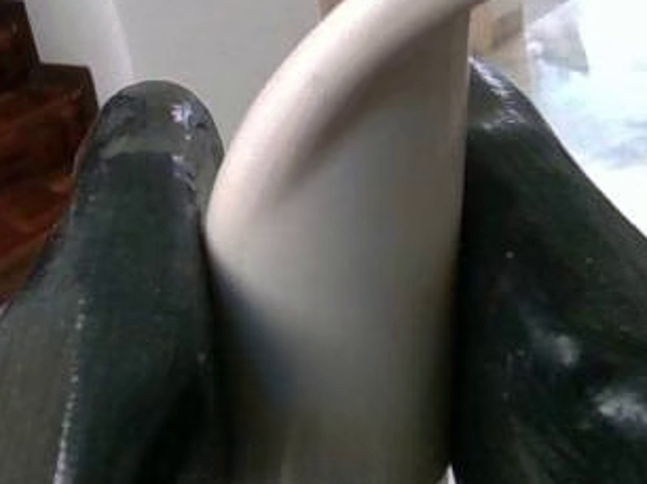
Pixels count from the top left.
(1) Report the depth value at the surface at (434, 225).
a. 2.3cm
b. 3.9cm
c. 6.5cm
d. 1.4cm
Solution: c.
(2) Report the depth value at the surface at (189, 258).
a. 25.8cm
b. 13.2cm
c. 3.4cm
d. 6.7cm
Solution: d.
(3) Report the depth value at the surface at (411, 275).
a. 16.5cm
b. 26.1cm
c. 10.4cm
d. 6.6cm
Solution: d.
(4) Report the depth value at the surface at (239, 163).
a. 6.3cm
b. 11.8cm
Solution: a.
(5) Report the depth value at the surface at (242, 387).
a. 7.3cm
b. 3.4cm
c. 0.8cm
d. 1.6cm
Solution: a.
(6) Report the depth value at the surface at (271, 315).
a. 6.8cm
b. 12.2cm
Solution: a.
